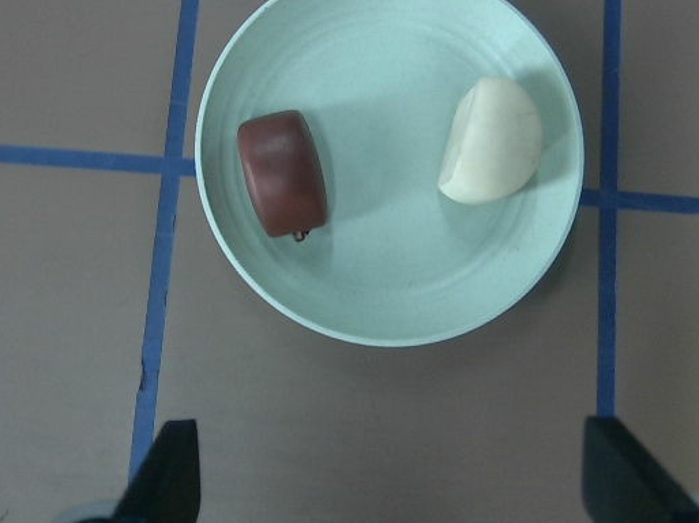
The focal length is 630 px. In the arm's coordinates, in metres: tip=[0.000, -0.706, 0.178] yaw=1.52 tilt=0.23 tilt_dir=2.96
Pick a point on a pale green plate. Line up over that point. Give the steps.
Pale green plate: pixel (375, 46)
Spot straight below the gripper: (352, 356)
Gap right in the image ≈ 0.015 m
Gap up in the image ≈ 0.168 m
Image right, in the arm's axes = (cos(yaw), sin(yaw)) = (cos(1.52), sin(1.52)) = (0.051, 0.999)
Image up, in the arm's axes = (-sin(yaw), cos(yaw)) = (-0.999, 0.051)
Move = gap right × image right + gap up × image up = 0.015 × (0.051, 0.999) + 0.168 × (-0.999, 0.051) = (-0.167, 0.024) m
New position = tip + move = (0.000, -0.706) + (-0.167, 0.024) = (-0.167, -0.682) m
Distance to move = √((-0.167)² + 0.024²) = 0.169 m
Lined up already (within 0.02 m)? 0.169 ≥ 0.02, so no
